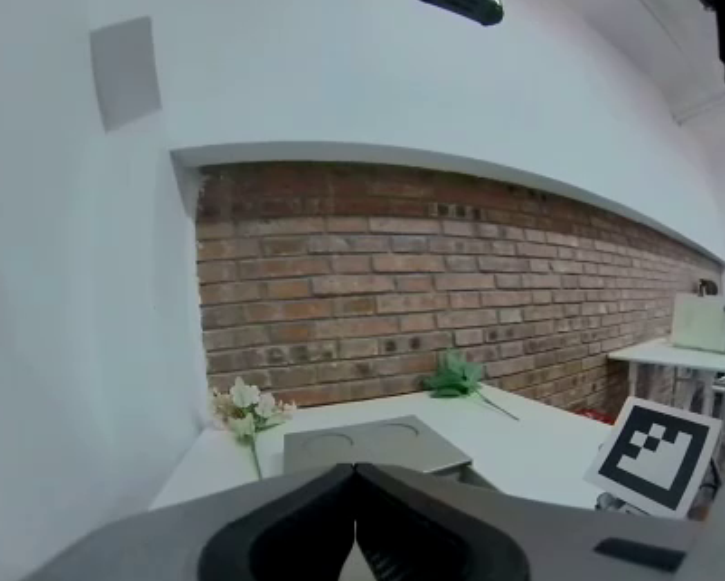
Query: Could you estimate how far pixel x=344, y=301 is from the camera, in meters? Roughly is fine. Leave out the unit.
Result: 0.75
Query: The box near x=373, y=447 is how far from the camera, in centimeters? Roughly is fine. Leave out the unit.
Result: 35
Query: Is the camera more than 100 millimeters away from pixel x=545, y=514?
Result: no
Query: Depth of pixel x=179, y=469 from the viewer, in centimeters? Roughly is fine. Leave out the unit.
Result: 35
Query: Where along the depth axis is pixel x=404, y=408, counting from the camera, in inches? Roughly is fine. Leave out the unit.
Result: 25
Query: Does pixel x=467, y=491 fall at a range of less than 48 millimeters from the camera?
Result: no
